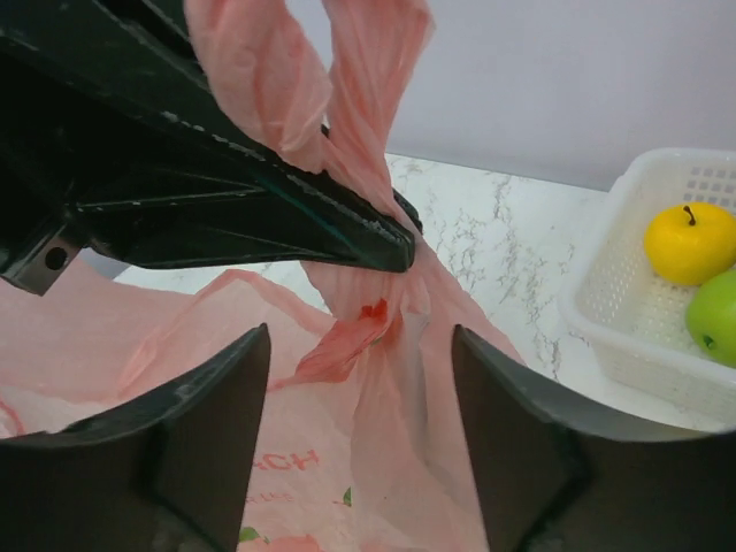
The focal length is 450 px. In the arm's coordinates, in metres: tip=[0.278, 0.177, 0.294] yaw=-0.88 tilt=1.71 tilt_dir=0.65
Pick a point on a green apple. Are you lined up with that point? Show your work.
Green apple: at (711, 309)
Where the gripper would land if lowered vertically: (360, 339)
Offset right in the image ≈ 0.240 m
Offset up in the image ≈ 0.152 m
Image right, in the arm's axes = (cos(yaw), sin(yaw)) = (cos(-0.88), sin(-0.88)) = (0.637, -0.771)
Image up, in the arm's axes = (-sin(yaw), cos(yaw)) = (0.771, 0.637)
Move = offset right × image right + offset up × image up = 0.240 × (0.637, -0.771) + 0.152 × (0.771, 0.637) = (0.270, -0.088) m
Target = tip + move = (0.278, 0.177) + (0.270, -0.088) = (0.548, 0.089) m
Length of the move = √(0.270² + (-0.088)²) = 0.284 m
Lined up (within 0.02 m)? 0.284 ≥ 0.02, so no
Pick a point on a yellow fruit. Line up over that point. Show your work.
Yellow fruit: at (691, 236)
Where the gripper would land if lowered vertically: (360, 339)
Offset right in the image ≈ 0.266 m
Offset up in the image ≈ 0.233 m
Image right, in the arm's axes = (cos(yaw), sin(yaw)) = (cos(-0.88), sin(-0.88)) = (0.637, -0.771)
Image up, in the arm's axes = (-sin(yaw), cos(yaw)) = (0.771, 0.637)
Move = offset right × image right + offset up × image up = 0.266 × (0.637, -0.771) + 0.233 × (0.771, 0.637) = (0.349, -0.057) m
Target = tip + move = (0.278, 0.177) + (0.349, -0.057) = (0.627, 0.120) m
Length of the move = √(0.349² + (-0.057)²) = 0.354 m
Lined up to begin with (within 0.02 m)? 0.354 ≥ 0.02, so no
